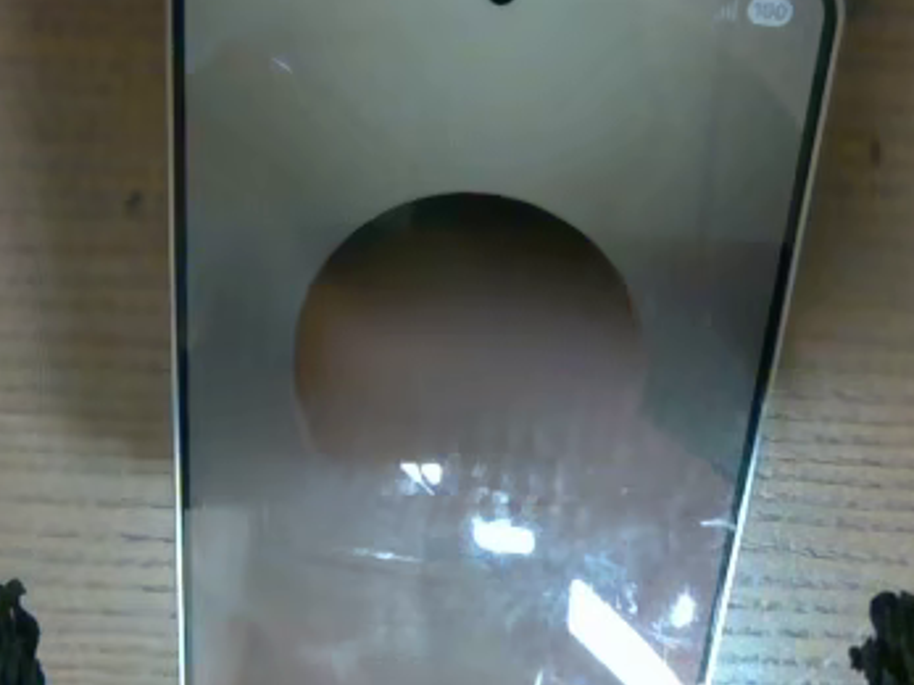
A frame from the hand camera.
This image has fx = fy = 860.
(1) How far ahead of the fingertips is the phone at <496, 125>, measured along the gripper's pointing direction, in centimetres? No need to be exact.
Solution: That'd be 3 centimetres.
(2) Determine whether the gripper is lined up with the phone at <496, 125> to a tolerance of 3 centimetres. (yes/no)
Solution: No.
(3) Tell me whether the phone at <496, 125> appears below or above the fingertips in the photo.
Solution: In the photo, the phone at <496, 125> is above the fingertips.
